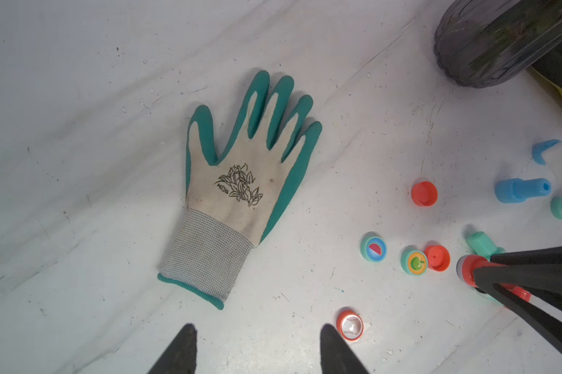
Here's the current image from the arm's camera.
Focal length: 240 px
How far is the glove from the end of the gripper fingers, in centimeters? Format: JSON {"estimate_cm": 16.8}
